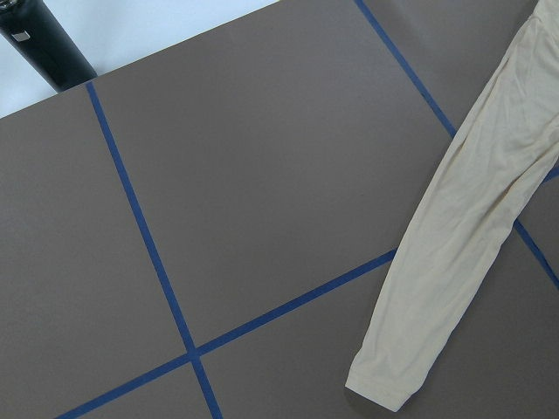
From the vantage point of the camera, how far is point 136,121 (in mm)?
547

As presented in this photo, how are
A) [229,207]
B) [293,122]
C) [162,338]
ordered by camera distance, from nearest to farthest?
[162,338] < [229,207] < [293,122]

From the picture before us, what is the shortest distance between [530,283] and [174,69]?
0.527 metres

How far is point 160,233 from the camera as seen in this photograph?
0.497 metres

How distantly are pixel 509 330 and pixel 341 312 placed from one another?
0.184 metres

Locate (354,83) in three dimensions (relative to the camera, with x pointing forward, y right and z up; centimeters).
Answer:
(54.9, 10.0, 17.4)

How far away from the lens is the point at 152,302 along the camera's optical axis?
1.548ft

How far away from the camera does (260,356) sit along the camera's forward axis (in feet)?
1.473

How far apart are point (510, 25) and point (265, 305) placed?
510 mm

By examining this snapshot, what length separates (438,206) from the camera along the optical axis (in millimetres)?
489

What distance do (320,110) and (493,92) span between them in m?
0.227

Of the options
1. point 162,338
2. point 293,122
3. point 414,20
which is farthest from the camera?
point 414,20

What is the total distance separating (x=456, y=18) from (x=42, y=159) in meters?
0.601

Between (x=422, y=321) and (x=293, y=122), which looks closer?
(x=422, y=321)

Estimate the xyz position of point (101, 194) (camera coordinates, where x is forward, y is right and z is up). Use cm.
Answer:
(51.7, -22.6, 2.3)

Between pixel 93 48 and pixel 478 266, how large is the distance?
0.686m

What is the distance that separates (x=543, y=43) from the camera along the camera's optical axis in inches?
21.80

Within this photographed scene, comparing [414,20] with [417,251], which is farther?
[414,20]

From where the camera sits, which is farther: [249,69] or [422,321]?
[249,69]

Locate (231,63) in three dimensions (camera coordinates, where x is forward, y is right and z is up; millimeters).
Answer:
(569, -67, 208)

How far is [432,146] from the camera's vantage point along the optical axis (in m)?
0.516

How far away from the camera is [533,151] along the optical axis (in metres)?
0.505

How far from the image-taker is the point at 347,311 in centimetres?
46.0
